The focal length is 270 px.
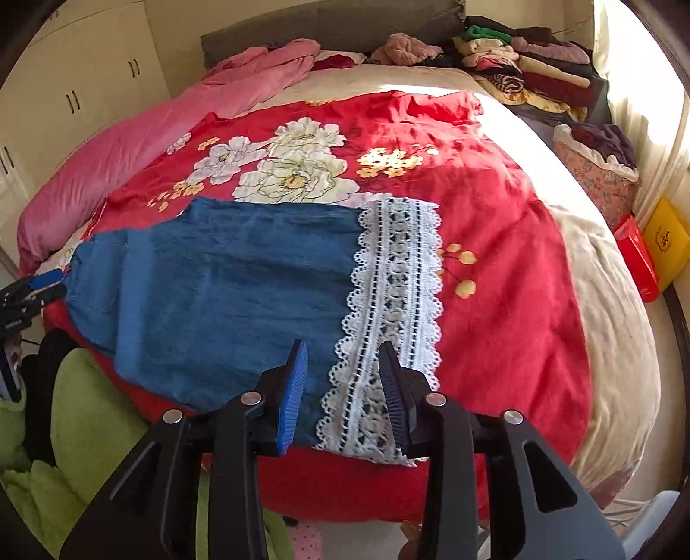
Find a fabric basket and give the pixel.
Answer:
[600, 172]

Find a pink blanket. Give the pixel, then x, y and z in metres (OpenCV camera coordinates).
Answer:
[142,142], at (-0.559, -0.394, 0.503)

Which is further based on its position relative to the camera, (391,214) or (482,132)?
(482,132)

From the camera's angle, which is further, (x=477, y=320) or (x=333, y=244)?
(x=333, y=244)

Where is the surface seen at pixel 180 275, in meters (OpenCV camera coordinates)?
(-0.171, -0.008, 0.243)

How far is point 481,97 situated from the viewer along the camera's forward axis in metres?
0.629

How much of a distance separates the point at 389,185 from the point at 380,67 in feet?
4.535

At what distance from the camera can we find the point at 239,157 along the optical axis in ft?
1.311

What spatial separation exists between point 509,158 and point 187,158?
60.0 centimetres

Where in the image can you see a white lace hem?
(395, 310)

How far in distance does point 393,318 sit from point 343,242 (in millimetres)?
85

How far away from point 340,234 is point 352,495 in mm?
213

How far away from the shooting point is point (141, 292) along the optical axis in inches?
9.47

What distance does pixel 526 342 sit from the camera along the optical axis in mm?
160

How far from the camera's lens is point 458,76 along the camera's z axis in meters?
0.922

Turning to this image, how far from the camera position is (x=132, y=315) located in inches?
8.70

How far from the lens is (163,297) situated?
23.2cm

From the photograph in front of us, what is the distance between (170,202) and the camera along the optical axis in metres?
0.361

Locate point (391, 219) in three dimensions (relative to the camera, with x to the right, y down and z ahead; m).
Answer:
(0.043, -0.057, 0.228)

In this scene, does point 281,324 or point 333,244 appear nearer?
point 281,324
